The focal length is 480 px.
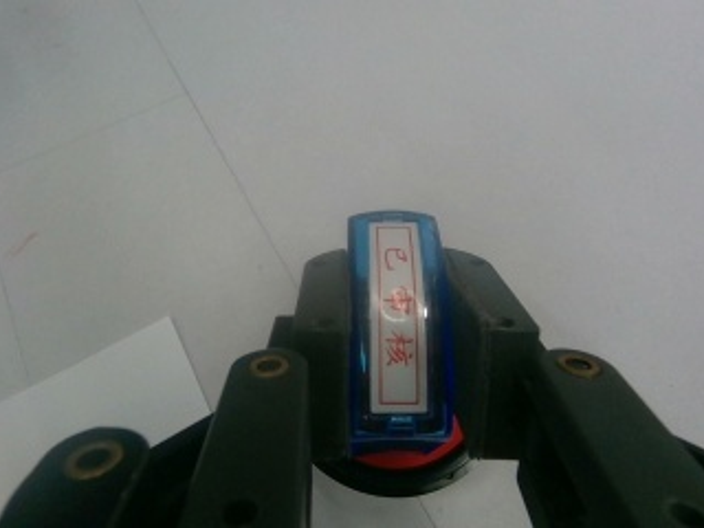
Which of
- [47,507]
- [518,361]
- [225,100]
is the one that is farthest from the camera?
[225,100]

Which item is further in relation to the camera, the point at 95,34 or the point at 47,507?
the point at 95,34

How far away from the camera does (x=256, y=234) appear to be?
0.175 metres

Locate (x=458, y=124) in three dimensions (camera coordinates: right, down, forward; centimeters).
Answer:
(4.4, -5.7, 19.6)

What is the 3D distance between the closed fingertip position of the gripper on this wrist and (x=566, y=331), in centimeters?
7.8

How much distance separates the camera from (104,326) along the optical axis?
16.1 cm

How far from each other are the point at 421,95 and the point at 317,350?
158 mm

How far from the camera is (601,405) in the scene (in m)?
0.062

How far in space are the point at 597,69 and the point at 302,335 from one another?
201 mm

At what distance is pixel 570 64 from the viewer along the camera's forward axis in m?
0.209

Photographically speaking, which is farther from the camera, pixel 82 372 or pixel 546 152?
pixel 546 152

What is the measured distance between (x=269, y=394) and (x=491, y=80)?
0.611 ft

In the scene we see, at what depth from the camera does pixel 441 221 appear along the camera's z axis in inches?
6.93

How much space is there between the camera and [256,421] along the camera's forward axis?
60 mm

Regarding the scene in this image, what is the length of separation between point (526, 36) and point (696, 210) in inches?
4.15

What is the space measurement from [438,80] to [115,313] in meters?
0.159

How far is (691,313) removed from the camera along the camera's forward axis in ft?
0.521

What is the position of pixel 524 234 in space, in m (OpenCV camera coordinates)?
(0.063, -0.011, 0.173)

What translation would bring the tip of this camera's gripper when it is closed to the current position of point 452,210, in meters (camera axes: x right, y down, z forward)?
(0.029, -0.028, 0.066)

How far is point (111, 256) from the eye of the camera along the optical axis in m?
0.173

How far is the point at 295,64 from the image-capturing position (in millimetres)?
212

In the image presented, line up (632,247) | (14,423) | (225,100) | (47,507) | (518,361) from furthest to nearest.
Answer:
(225,100) → (632,247) → (14,423) → (518,361) → (47,507)

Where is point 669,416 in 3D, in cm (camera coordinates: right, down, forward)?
(9.7, 4.7, 14.4)

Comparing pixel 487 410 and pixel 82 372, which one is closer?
pixel 487 410

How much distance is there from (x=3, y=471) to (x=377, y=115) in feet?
0.587

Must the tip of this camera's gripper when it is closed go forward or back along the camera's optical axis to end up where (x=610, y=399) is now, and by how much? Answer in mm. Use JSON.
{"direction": "back", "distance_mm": 48}

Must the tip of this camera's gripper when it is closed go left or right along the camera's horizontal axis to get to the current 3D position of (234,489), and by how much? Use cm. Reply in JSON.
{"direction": "left", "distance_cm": 2.1}
